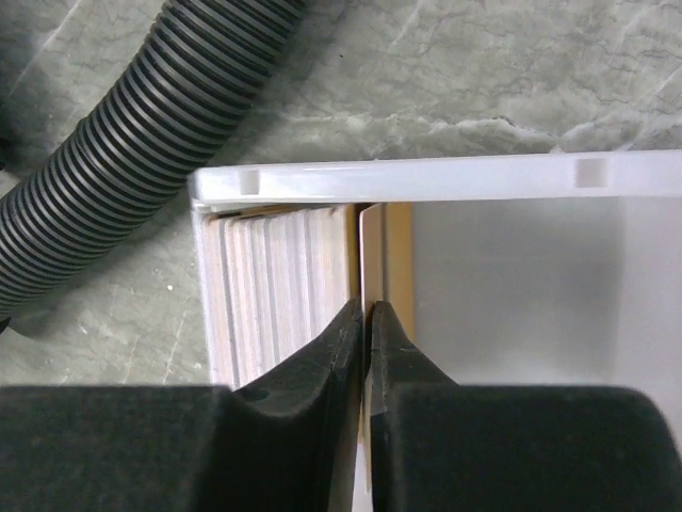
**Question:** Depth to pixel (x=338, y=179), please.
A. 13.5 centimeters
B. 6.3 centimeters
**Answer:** A

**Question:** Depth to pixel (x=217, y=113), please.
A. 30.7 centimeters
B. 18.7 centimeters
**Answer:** B

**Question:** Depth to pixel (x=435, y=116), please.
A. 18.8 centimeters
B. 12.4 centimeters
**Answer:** A

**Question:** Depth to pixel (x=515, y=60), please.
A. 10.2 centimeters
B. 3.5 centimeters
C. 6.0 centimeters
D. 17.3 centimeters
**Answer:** D

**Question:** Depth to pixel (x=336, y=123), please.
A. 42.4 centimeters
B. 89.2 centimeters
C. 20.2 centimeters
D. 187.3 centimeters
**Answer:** C

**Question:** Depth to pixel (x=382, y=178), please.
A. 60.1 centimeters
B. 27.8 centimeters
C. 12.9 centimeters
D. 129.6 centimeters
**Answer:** C

